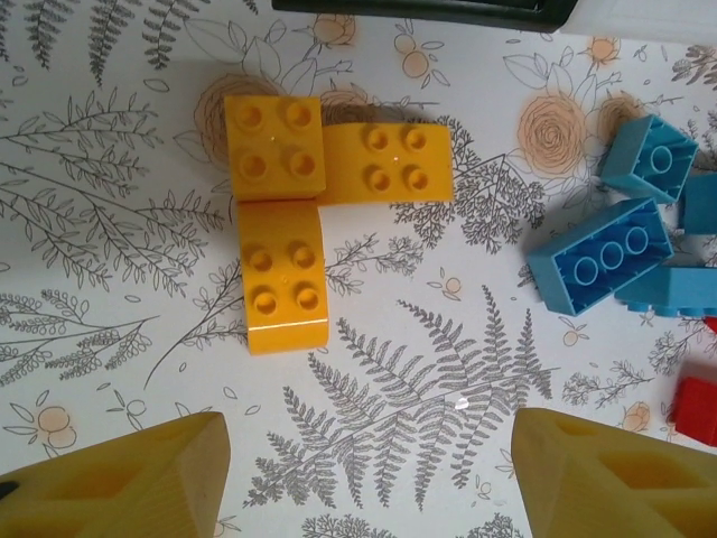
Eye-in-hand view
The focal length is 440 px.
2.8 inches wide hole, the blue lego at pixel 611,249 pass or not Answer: Yes.
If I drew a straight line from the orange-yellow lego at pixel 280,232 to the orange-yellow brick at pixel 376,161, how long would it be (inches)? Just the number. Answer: 1.9
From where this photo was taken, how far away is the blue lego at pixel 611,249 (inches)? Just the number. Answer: 8.2
